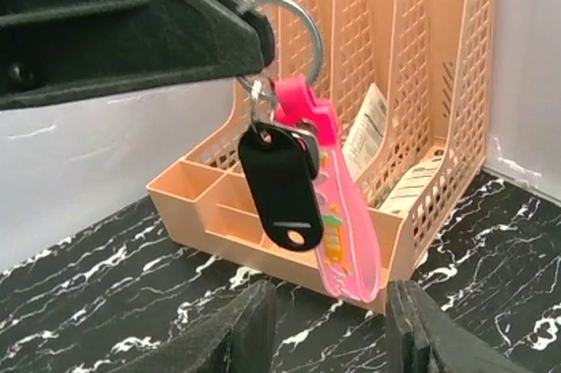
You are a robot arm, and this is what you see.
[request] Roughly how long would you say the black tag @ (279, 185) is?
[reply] About 0.04 metres.
